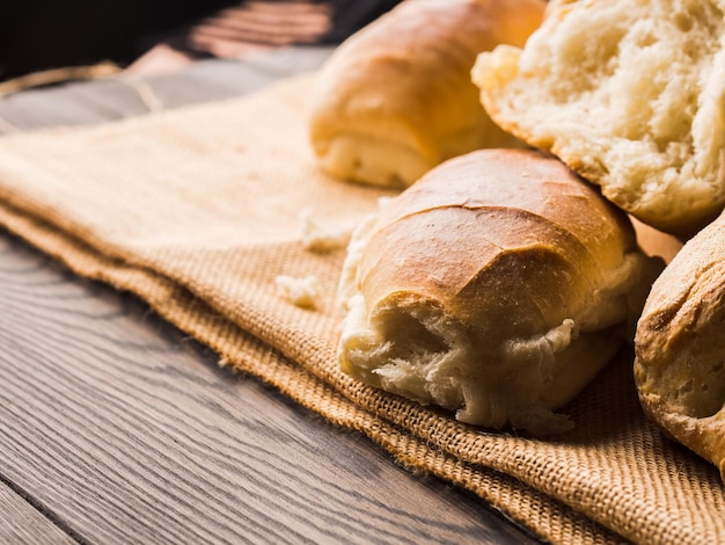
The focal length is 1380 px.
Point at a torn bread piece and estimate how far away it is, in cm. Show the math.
Location: (491, 289)
Endpoints: (343, 328), (658, 259)
Apparent size = √((658 − 343)² + (328 − 259)²) = 322 px
Actual size ≈ 10.5 cm
Depth = focal length × actual size / apparent size = 1380 × 10.5 / 322 = 45.0 cm
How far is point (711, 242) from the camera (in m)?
0.434
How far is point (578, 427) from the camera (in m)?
0.449
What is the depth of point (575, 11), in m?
0.515
